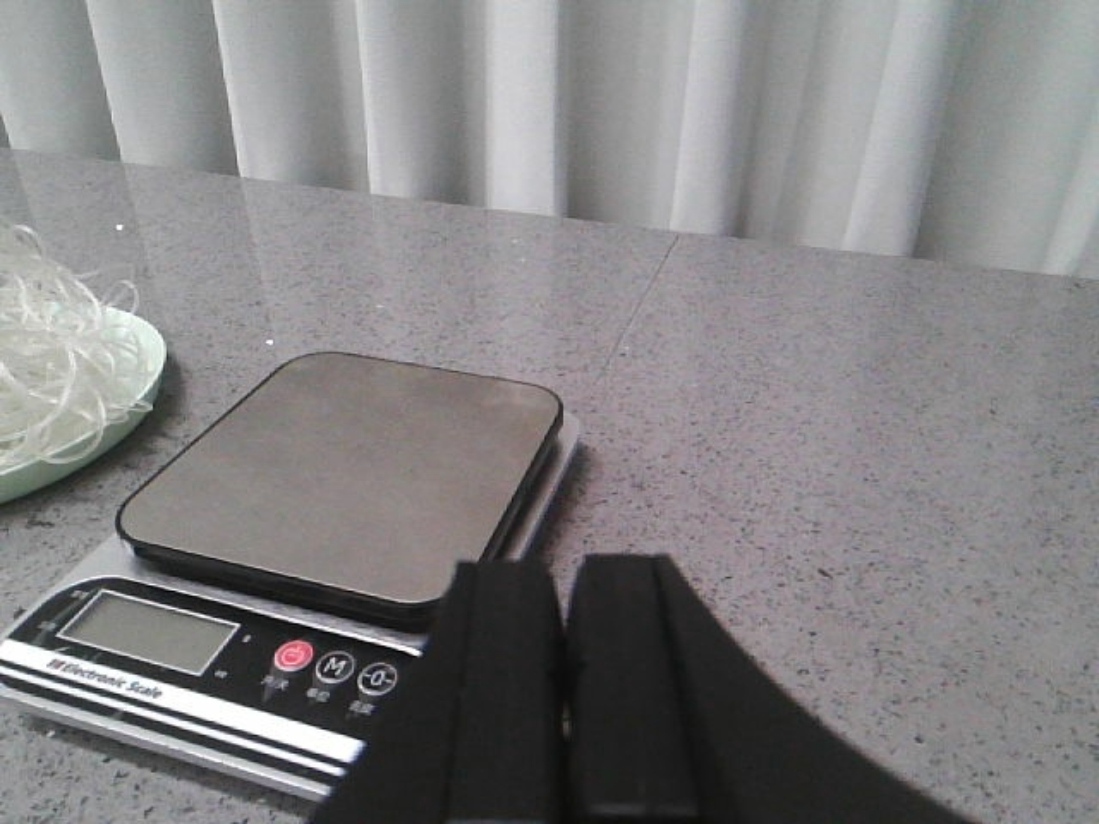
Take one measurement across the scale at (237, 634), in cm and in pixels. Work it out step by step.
Physical size: about 19.5 cm
Edge pixels: (137, 746), (466, 374)
Size in the image = sqrt((466 - 137)^2 + (746 - 374)^2) = 497 px
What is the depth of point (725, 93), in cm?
61.6
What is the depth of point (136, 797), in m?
0.25
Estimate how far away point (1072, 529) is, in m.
0.36
